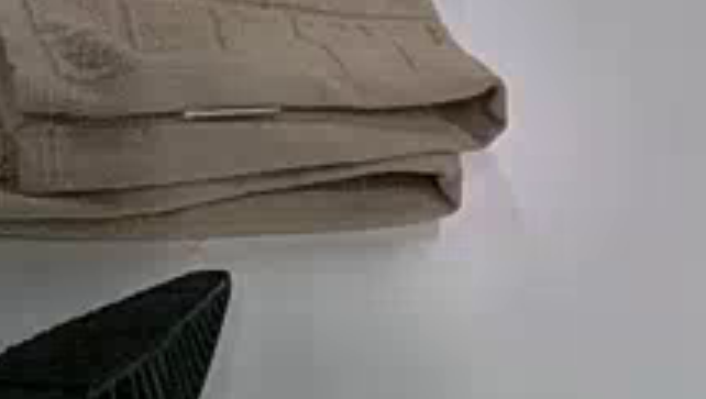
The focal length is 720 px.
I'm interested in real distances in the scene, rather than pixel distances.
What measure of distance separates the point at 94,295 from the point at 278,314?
0.159ft

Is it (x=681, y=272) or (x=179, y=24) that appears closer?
(x=179, y=24)

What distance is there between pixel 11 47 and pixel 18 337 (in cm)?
7.9

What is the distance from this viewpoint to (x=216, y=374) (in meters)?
0.203

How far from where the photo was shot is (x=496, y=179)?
28.8cm

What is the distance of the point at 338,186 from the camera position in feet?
0.810

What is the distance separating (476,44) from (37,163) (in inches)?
8.08

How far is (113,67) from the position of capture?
0.724ft

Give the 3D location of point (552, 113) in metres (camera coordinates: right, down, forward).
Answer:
(0.095, -0.040, 0.330)

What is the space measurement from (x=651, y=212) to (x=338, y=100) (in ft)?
0.529

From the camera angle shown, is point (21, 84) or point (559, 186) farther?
point (559, 186)

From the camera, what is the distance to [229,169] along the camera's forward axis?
0.732ft

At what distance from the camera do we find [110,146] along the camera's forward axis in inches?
8.34

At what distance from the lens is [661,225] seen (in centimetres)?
30.9

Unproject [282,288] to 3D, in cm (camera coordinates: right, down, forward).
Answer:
(-2.0, 2.6, 22.5)

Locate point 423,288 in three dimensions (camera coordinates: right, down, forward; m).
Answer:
(0.024, 0.029, 0.243)

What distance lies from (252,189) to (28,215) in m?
0.059

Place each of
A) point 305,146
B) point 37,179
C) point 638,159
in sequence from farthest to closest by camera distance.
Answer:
point 638,159 → point 305,146 → point 37,179

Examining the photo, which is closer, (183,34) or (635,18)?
(183,34)

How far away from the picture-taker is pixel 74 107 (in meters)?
0.207

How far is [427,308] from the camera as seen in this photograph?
9.44 inches

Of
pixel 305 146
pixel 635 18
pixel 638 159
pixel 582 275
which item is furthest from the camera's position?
pixel 635 18

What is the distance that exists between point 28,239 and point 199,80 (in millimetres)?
63
